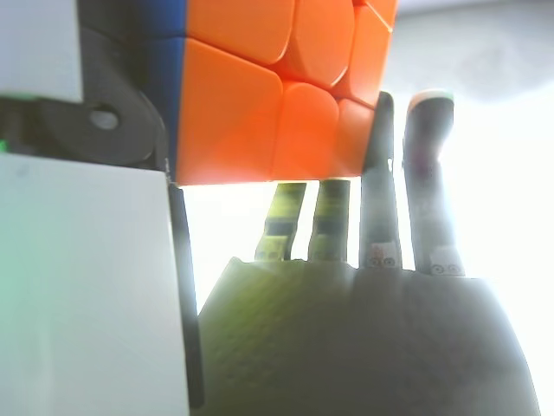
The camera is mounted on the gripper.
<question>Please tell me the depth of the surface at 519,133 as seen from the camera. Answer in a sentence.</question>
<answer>The surface at 519,133 is at a depth of 0.314 metres.</answer>
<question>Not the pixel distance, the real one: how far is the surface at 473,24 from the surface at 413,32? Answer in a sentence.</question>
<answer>The surface at 473,24 and the surface at 413,32 are 0.069 metres apart.</answer>
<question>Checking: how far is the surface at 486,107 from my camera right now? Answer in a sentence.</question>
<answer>Looking through the camera, the surface at 486,107 is about 0.326 metres away.</answer>
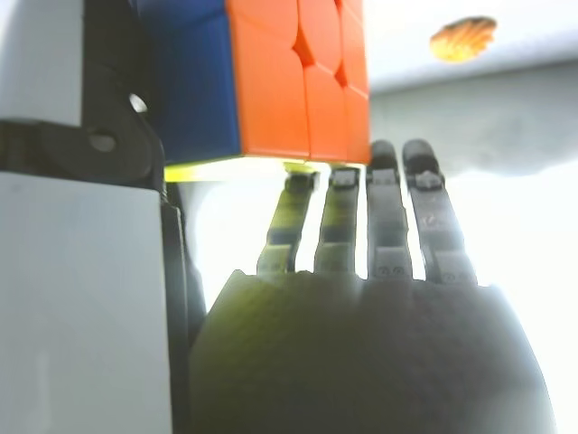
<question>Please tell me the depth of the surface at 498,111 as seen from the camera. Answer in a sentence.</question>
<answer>The surface at 498,111 is at a depth of 0.323 metres.</answer>
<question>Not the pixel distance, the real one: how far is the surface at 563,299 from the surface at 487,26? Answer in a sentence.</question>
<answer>The surface at 563,299 and the surface at 487,26 are 0.309 metres apart.</answer>
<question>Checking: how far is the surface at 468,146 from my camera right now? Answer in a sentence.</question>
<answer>Looking through the camera, the surface at 468,146 is about 0.342 metres away.</answer>
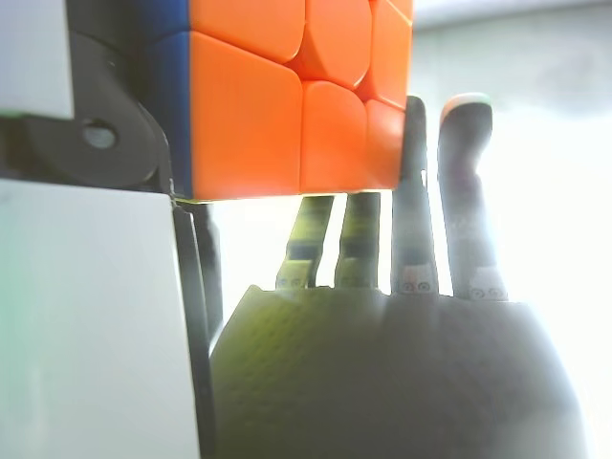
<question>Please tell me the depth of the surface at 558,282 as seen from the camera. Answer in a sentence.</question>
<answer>The surface at 558,282 is at a depth of 0.338 metres.</answer>
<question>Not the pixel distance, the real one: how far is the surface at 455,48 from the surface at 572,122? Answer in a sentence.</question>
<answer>The surface at 455,48 and the surface at 572,122 are 0.157 metres apart.</answer>
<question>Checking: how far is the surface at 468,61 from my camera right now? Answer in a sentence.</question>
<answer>Looking through the camera, the surface at 468,61 is about 0.350 metres away.</answer>
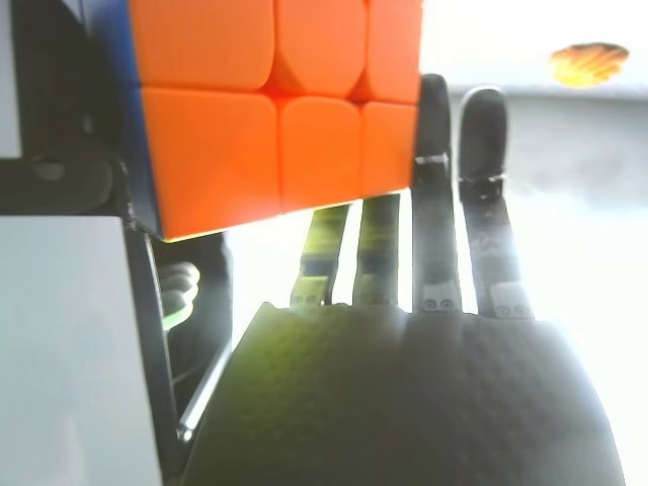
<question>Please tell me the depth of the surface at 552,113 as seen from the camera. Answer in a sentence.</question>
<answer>The surface at 552,113 is at a depth of 0.333 metres.</answer>
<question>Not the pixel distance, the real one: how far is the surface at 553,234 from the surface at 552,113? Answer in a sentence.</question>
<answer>The surface at 553,234 and the surface at 552,113 are 0.130 metres apart.</answer>
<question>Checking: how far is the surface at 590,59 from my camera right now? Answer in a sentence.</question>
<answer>Looking through the camera, the surface at 590,59 is about 0.181 metres away.</answer>
